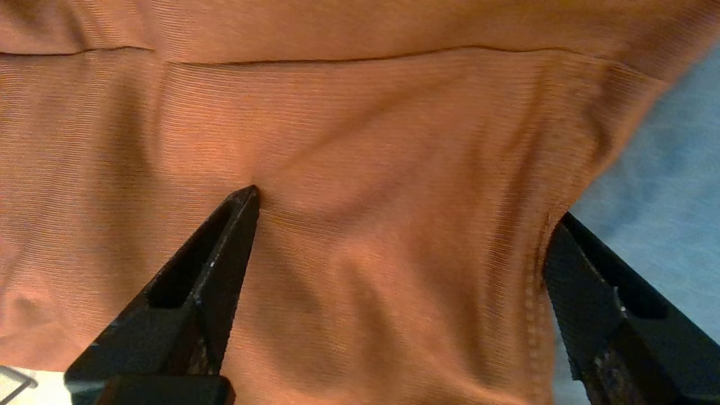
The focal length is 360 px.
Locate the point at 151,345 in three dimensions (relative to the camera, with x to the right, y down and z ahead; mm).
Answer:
(-37, 25, 64)

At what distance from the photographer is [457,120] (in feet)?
0.317

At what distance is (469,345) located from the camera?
10.9cm

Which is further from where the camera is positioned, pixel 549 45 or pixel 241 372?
pixel 241 372

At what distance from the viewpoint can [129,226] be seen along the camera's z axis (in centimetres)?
11.6

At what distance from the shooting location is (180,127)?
10.6 centimetres

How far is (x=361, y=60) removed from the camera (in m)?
0.098

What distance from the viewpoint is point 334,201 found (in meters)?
0.108

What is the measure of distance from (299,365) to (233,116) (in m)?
0.082

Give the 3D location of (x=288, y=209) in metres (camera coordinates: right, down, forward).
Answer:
(-0.023, 0.002, 0.112)

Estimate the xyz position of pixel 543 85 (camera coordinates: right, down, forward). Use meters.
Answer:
(0.045, -0.030, 0.090)

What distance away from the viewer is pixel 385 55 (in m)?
0.096

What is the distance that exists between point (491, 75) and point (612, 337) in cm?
6.5

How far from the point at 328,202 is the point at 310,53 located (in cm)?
4.1

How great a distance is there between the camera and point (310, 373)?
0.121 m

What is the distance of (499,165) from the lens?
97mm

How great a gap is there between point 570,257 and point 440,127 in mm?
46

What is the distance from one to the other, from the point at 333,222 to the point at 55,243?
9.2 cm

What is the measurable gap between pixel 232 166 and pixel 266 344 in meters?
0.060
